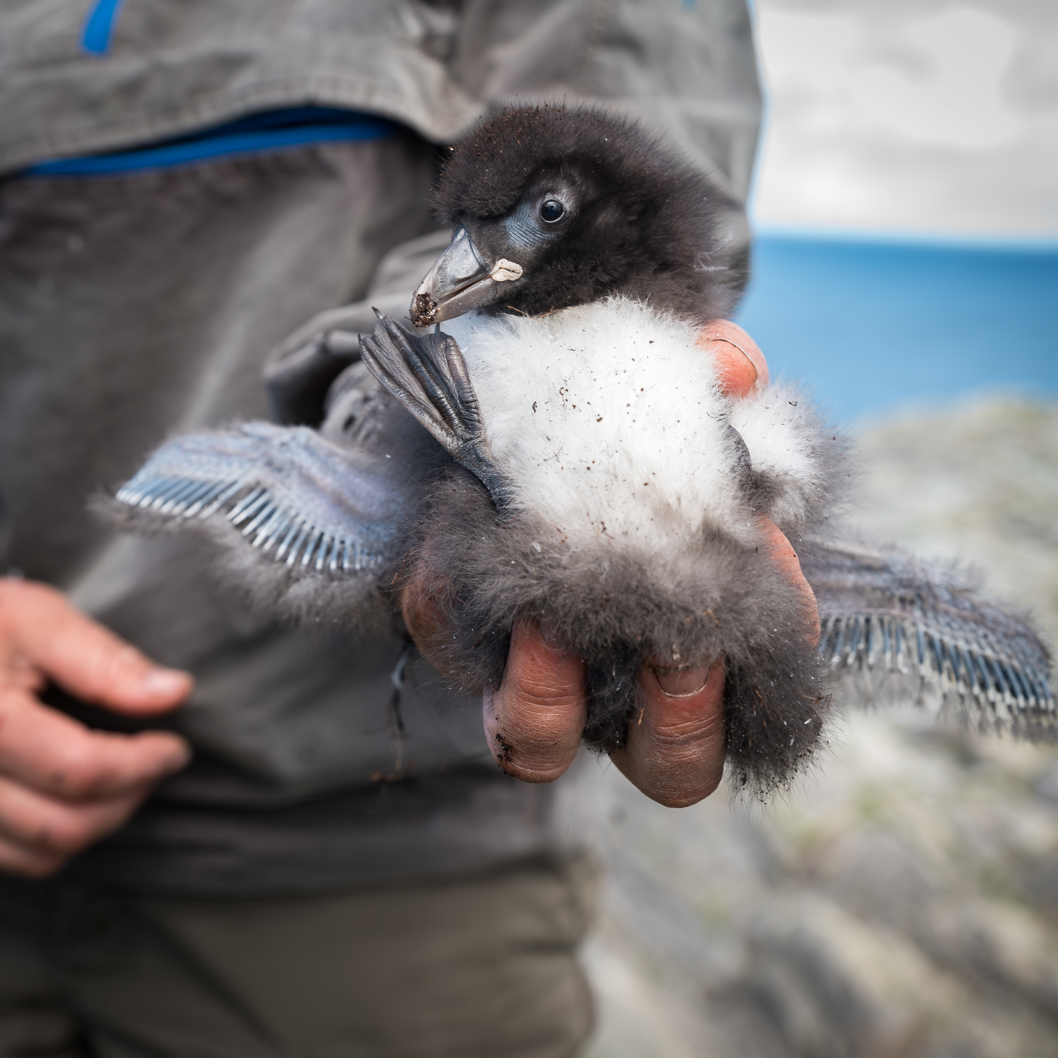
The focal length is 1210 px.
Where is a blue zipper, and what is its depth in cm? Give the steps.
Pixel: (229, 142)
Edges: (25, 174), (393, 123)
Apparent span = sqrt((393 - 25)^2 + (174 - 123)^2) = 372 px
Real span ≈ 10.3 cm
Depth = focal length * real span / apparent span = 1210 * 10.3 / 372 = 33.5 cm
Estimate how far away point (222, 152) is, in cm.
33.6
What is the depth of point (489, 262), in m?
0.256
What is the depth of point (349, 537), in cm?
24.9
